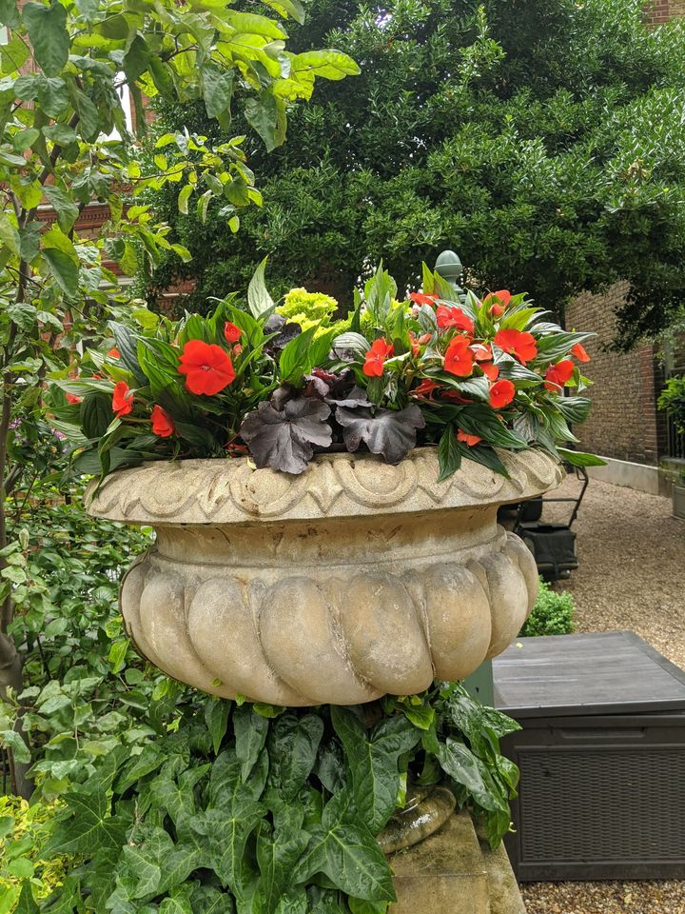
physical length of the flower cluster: 2.5 feet
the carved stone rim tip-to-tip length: 2.2 feet
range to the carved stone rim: 3.9 feet
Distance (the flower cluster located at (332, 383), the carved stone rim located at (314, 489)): 0.6 feet
